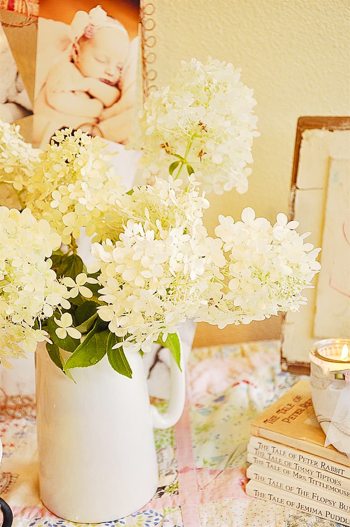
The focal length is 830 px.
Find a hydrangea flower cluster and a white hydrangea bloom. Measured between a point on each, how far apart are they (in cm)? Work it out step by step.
Hydrangea flower cluster: at (197, 269), depth ≈ 74.6 cm
White hydrangea bloom: at (155, 263), depth ≈ 72.9 cm
Offset in the image plane ≈ 3.8 cm
Depth offset = 74.6 − 72.9 = 1.7 cm
Straight-line distance = √(offset in the image plane² + depth offset²) = √(3.8² + 1.7²) = 4.2 cm
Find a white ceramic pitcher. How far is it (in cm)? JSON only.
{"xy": [99, 438], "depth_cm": 87.5}
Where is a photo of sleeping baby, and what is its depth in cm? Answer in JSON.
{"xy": [84, 77], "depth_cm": 114.3}
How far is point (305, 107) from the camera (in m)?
1.218
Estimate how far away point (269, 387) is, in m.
1.163
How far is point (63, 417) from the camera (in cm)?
87.3
